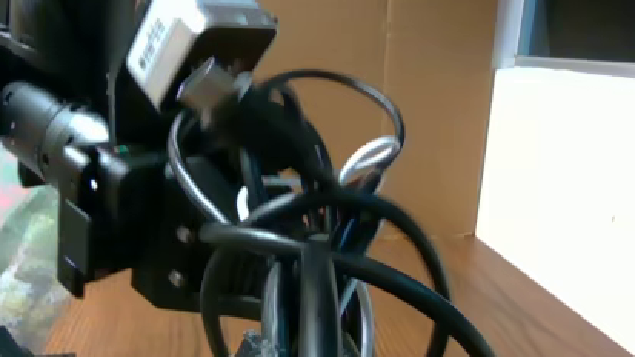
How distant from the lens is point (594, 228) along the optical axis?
30.12 inches

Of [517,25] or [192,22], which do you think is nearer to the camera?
[192,22]

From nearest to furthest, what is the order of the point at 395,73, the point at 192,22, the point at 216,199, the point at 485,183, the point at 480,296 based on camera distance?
the point at 192,22 → the point at 216,199 → the point at 480,296 → the point at 395,73 → the point at 485,183

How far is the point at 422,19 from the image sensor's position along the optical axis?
95.7cm

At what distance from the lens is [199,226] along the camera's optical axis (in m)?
0.186

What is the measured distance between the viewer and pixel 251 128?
17.9 centimetres

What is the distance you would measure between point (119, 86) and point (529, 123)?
0.866 meters

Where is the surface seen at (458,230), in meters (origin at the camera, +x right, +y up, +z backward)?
(0.303, -0.112, -1.093)

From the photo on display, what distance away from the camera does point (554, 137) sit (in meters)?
0.854

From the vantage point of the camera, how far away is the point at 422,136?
1.020 m

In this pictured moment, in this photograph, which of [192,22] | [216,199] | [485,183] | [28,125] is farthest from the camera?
[485,183]

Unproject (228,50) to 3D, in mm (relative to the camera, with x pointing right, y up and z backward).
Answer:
(-32, 45, -176)

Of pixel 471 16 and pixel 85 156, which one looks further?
pixel 471 16

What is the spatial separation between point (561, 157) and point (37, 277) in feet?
3.247

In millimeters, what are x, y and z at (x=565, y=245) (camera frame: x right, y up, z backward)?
(401, -110, -829)

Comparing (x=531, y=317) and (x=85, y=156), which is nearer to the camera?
(x=85, y=156)

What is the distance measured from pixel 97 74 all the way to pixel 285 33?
719mm

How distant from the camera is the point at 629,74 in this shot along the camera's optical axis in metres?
0.734

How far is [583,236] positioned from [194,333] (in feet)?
1.990

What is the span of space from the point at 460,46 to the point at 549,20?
15.8 cm

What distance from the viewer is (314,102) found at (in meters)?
0.959

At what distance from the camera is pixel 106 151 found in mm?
181

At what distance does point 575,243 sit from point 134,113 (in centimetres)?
78.9
